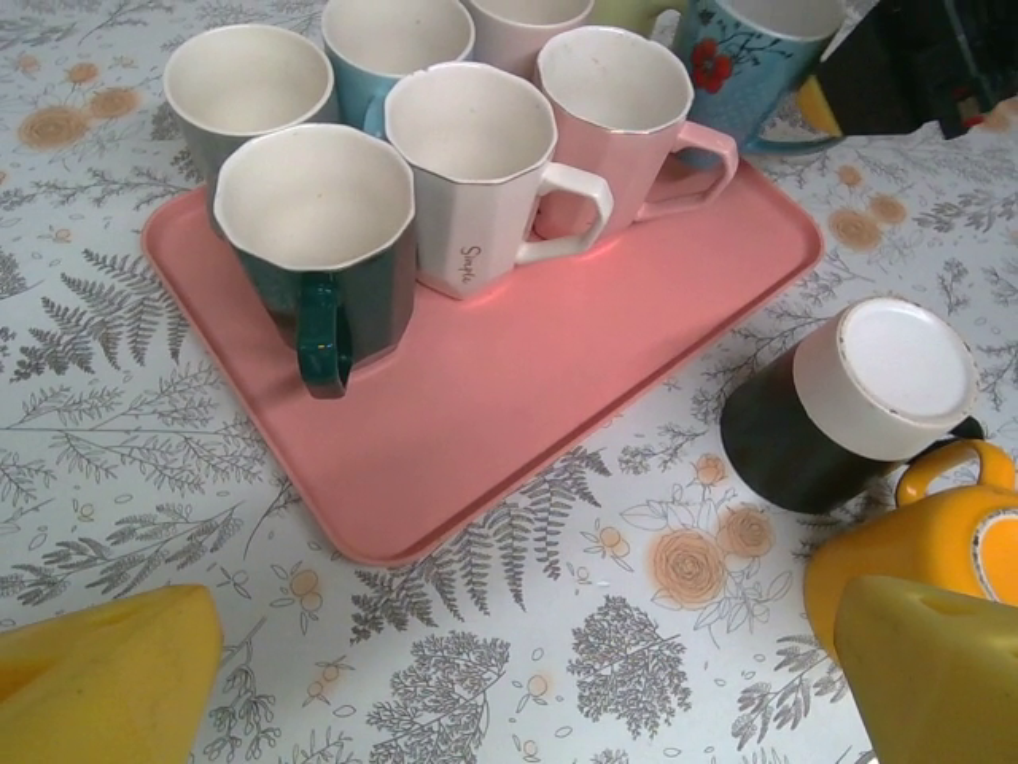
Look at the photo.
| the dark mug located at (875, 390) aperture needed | 0.08 meters |
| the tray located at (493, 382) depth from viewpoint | 0.36 meters |
